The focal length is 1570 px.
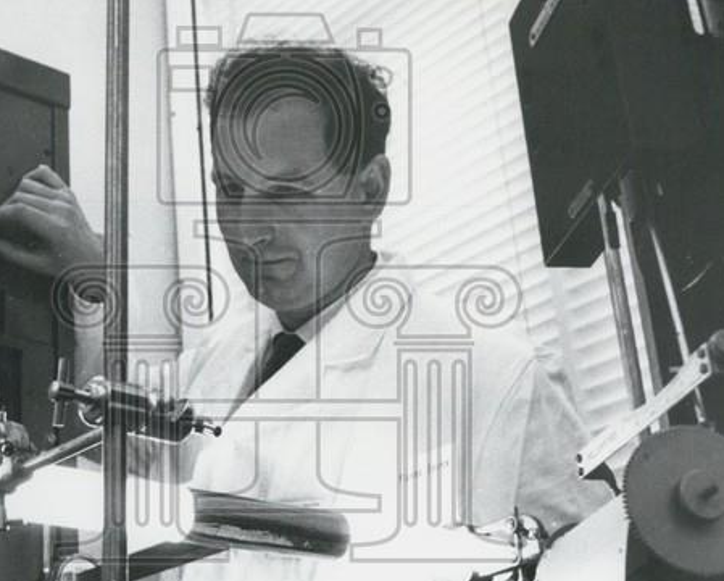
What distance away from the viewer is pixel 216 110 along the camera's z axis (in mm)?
1901

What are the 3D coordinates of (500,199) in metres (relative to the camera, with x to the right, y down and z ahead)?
(0.16, -0.11, 1.86)

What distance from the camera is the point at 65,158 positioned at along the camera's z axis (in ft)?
6.21

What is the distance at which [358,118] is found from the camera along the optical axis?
188cm

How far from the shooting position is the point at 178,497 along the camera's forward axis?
170cm

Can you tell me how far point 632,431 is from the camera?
64.4 inches

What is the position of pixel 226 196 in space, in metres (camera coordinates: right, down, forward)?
(-0.16, -0.11, 1.89)

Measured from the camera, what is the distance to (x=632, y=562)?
1498 millimetres

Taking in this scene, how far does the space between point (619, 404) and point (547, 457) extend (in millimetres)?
99

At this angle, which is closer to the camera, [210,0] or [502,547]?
[502,547]

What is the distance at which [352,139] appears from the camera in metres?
1.87

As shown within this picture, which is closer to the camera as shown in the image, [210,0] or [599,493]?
[599,493]

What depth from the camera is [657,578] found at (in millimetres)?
1493

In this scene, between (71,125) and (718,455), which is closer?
(718,455)

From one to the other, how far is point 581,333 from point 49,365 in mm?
604

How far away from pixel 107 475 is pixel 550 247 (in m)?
0.59

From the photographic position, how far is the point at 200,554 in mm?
1725

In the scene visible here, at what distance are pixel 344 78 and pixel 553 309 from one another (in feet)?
1.25

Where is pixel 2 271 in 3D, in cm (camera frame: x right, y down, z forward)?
(-41, -2, 178)

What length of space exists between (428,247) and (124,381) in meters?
0.39

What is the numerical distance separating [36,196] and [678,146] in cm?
74
